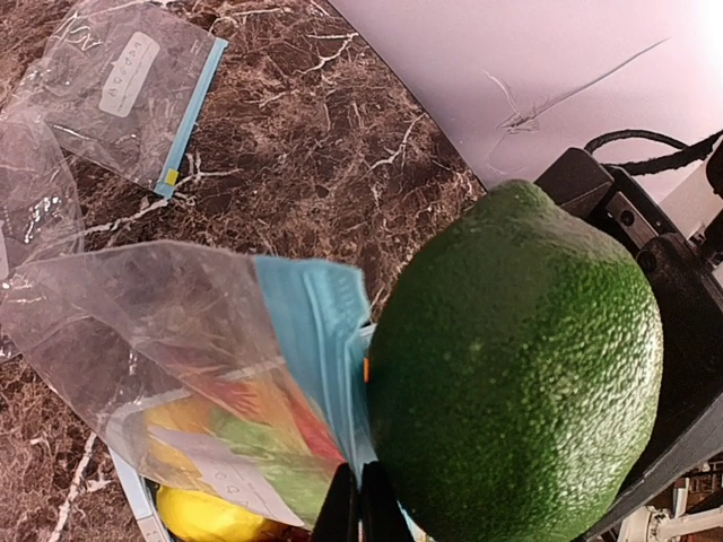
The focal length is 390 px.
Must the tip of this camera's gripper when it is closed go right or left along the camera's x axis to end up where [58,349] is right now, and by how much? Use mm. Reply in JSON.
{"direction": "left", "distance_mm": 212}

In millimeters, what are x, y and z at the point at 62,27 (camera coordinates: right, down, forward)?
(-288, -244, 255)

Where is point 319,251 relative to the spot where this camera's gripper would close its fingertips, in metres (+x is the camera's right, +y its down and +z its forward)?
(-0.035, -0.075, 0.296)

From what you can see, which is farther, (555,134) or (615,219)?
(555,134)

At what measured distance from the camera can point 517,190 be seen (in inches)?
2.97

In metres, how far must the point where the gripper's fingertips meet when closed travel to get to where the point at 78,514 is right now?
0.259

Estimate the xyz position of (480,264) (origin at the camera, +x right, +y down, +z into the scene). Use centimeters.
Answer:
(2.2, -0.1, 6.5)

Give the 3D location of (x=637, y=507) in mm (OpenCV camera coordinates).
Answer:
(65, 53, 59)

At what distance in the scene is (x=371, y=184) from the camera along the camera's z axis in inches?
18.14

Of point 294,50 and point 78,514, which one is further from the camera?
point 294,50

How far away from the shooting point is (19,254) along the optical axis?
0.705 ft

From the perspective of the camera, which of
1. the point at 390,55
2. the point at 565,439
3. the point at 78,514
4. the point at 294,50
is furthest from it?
the point at 390,55

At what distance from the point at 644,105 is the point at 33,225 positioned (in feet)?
2.513

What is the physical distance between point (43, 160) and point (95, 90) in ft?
0.301

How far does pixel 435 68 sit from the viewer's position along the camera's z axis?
59.7cm

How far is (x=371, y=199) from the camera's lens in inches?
17.84

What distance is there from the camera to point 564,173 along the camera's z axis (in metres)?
0.111

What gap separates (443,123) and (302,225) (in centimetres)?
41.7

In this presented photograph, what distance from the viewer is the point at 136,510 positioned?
16.3 centimetres

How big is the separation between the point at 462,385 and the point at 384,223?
0.403 meters

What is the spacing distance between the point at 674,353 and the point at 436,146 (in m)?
0.531

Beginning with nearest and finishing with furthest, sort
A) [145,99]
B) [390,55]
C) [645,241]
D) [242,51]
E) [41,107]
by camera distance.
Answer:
[645,241]
[41,107]
[145,99]
[242,51]
[390,55]

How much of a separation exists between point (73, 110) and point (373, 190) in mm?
341

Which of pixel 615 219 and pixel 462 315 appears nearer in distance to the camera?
pixel 462 315

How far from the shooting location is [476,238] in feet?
0.223

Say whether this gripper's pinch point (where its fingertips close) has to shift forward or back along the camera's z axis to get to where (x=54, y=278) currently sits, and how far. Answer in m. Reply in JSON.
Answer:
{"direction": "forward", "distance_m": 0.142}

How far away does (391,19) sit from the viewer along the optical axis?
57.3 cm
